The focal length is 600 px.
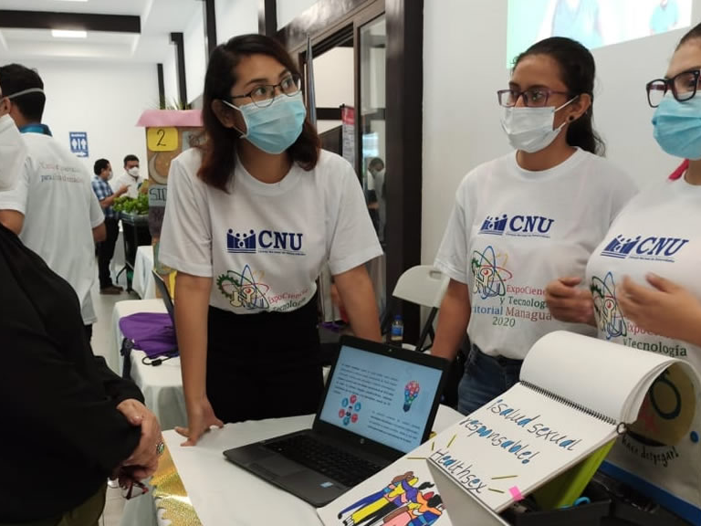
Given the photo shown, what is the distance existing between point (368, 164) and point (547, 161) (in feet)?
7.63

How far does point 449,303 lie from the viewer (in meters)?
1.57

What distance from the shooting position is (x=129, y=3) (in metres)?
7.20

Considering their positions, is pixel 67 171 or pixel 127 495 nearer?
pixel 127 495

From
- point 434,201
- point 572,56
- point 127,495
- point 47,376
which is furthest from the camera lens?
point 434,201

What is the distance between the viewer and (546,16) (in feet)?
6.57

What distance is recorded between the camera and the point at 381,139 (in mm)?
3545

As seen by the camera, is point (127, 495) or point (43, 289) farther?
point (127, 495)

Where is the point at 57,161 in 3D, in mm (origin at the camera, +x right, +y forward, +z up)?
(-1118, 2219, 388)

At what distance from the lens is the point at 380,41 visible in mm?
3570

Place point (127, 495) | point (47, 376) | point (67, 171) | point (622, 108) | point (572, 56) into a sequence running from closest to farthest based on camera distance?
point (47, 376) → point (127, 495) → point (572, 56) → point (622, 108) → point (67, 171)

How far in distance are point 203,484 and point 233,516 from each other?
120 millimetres

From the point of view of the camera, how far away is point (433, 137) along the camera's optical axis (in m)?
2.75

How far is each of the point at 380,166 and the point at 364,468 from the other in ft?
8.66

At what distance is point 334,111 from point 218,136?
166 inches

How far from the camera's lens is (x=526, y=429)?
798mm

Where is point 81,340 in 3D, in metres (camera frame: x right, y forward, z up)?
(-0.41, 0.90, -0.12)

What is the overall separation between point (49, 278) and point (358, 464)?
612 mm

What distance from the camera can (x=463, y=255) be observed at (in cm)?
152

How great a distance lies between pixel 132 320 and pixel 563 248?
210 cm

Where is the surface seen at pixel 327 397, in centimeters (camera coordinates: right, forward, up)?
(-5, 123, -28)

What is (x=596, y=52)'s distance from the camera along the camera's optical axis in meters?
1.82
